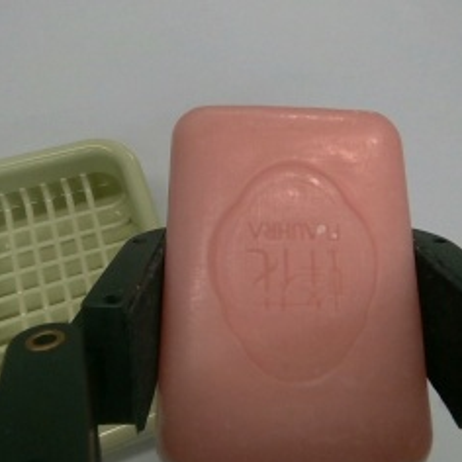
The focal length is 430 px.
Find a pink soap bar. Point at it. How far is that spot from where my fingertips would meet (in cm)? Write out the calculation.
Where the fingertips would meet: at (277, 259), depth ≈ 11.2 cm
Pink soap bar: at (292, 376), depth ≈ 6.7 cm
Ahead = object depth - fingertip depth = 6.7 - 11.2 = -4.5 cm
Right of the fingertips ≈ -0.2 cm
Down from the fingertips ≈ 1.6 cm
Straight-line distance = sqrt(ahead^2 + right^2 + down^2) = sqrt((-4.5)^2 + (-0.2)^2 + 1.6^2) = 4.8 cm
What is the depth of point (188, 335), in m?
0.070
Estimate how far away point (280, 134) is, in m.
0.078
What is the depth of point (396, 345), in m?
0.071
